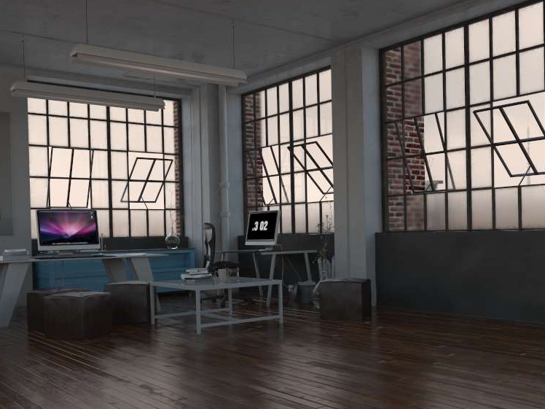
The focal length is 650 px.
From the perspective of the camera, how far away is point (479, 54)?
6.95 metres

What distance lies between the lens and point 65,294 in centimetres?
599

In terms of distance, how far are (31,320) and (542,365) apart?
4.77 metres

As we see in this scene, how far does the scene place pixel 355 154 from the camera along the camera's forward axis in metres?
7.98

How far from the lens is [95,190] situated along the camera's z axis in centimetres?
988

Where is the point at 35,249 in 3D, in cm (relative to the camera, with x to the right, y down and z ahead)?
(-333, 64, 914)

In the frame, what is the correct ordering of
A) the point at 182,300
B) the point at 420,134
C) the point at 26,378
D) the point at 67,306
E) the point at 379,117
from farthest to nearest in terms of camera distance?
the point at 182,300 → the point at 379,117 → the point at 420,134 → the point at 67,306 → the point at 26,378

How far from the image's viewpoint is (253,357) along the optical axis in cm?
477

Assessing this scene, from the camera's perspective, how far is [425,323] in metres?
6.31

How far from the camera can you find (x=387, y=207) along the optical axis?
26.1 feet

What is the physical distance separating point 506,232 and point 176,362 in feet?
12.0

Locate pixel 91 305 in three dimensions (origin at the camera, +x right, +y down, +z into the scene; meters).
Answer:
(-1.66, 0.92, 5.91)

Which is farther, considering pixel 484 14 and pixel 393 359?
pixel 484 14

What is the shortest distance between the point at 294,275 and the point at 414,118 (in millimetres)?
2945

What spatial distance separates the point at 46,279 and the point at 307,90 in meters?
4.45

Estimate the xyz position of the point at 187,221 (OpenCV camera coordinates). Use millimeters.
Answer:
(-1390, 279, 10625)

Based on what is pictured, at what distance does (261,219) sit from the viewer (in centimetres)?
897

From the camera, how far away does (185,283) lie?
21.0 feet

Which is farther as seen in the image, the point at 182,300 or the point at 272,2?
the point at 182,300

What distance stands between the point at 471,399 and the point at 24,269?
517 centimetres

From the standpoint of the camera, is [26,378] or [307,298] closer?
[26,378]

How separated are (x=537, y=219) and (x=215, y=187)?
5.20 metres

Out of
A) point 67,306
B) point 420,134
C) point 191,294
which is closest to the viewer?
point 67,306
